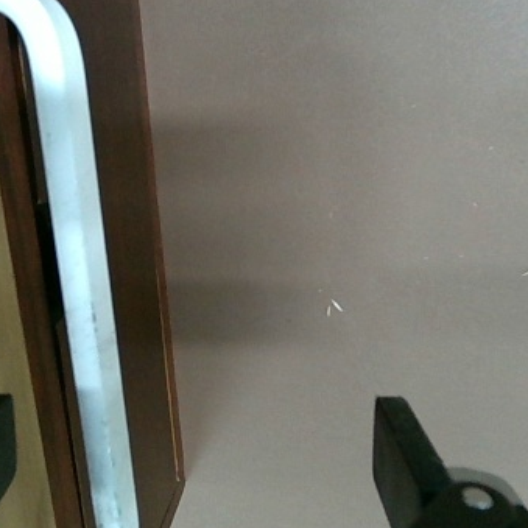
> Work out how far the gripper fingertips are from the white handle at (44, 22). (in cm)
11.0
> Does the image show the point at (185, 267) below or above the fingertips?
above
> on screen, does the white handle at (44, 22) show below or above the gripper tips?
above
